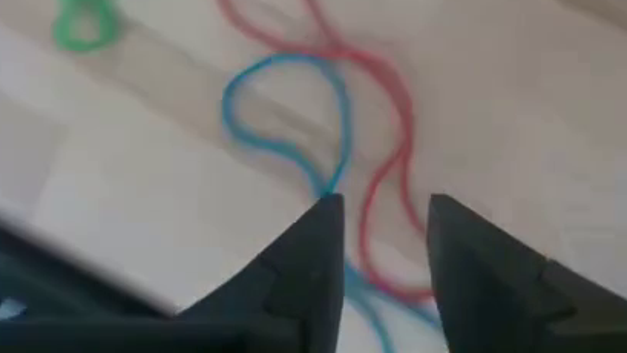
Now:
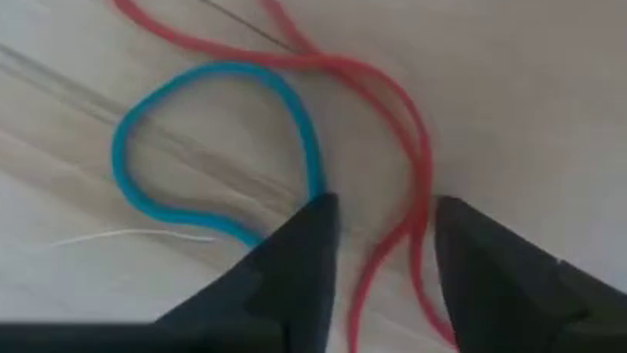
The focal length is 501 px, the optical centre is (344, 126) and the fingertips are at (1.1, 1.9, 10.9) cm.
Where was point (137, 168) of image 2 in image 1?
[237, 114]
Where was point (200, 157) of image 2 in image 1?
[274, 109]
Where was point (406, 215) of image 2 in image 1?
[398, 151]
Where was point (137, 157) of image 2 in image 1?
[237, 108]
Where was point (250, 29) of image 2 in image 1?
[306, 32]
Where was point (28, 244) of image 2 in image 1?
[172, 158]
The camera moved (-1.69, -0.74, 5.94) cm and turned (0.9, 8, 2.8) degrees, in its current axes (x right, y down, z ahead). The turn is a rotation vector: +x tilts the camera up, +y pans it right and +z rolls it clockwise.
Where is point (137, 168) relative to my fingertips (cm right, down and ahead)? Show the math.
Same point in image 1: (237, 114)
Lens distortion: small
With the camera's turn undone = (237, 114) rotated by (-0.9, -8, -2.8) degrees = (161, 129)
Parallax in y = 129 - 168 = -39 px
Pixels from centre = 129 - 126 = 3 px
Depth = (focal length * move down - pixels from centre * move ahead) / parallax = (501 * (-0.74) - 3 * 5.94) / (-39) = (-370.74 - 17.82) / (-39) = -388.56 / (-39) = 10.0 cm
Right of the camera = (x - centre x) * depth / focal length = (137 - 344) * 10.0 / 501 = -4.1 cm
Down from the camera = (y - centre y) * depth / focal length = (168 - 126) * 10.0 / 501 = 0.8 cm
Offset = (right, down, depth) - fingertips = (-4.1, 0.8, 10.0) - (1.1, 1.9, 10.9) = (-5.2, -1.1, -0.9) cm
Is that point where the fingertips would close? no
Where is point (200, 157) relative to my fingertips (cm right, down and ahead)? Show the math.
Same point in image 1: (274, 109)
Lens distortion: small
With the camera's turn undone = (274, 109) rotated by (-0.9, -8, -2.8) degrees = (200, 122)
Parallax in y = 122 - 157 = -35 px
Pixels from centre = 122 - 126 = -4 px
Depth = (focal length * move down - pixels from centre * move ahead) / parallax = (501 * (-0.74) - (-4) * 5.94) / (-35) = (-370.74 - (-23.76)) / (-35) = -346.98 / (-35) = 9.9 cm
Right of the camera = (x - centre x) * depth / focal length = (200 - 344) * 9.9 / 501 = -2.8 cm
Down from the camera = (y - centre y) * depth / focal length = (157 - 126) * 9.9 / 501 = 0.6 cm
Offset = (right, down, depth) - fingertips = (-2.8, 0.6, 9.9) - (1.1, 1.9, 10.9) = (-3.9, -1.3, -1.0) cm
Is that point where the fingertips would close? maybe
